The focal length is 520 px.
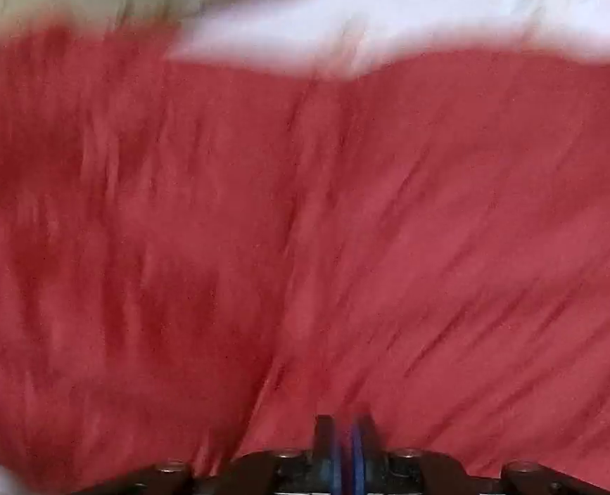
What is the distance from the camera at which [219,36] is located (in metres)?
0.659

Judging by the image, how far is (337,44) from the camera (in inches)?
19.03

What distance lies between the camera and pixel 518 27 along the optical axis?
0.377 m

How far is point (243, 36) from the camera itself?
2.014 feet

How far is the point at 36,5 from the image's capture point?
149.1cm

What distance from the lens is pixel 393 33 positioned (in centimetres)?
45.0

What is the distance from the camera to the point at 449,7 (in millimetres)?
453

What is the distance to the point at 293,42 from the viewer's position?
1.739ft

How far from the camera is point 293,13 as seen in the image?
23.56 inches
